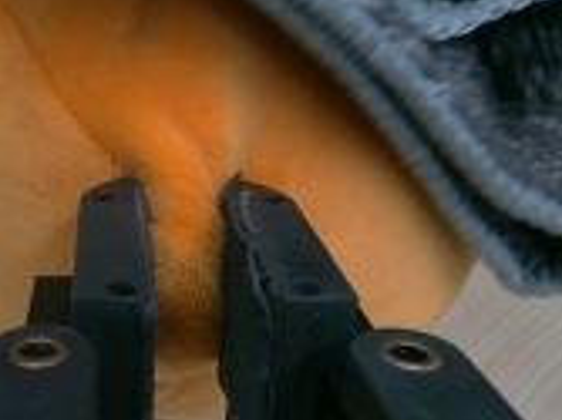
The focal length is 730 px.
Operator: I'm checking: the spot at 112,162 further than 4 cm from the camera? Yes or no?
Robot: yes
Operator: From where this photo was taken, how far away is the spot at 314,384 in cm?
Robot: 7.9
Operator: The spot at 445,280 is how far from the camera in cm?
Robot: 14.1
Operator: Which is at less depth: the spot at 18,357 or the spot at 122,186?
Robot: spot at 18,357
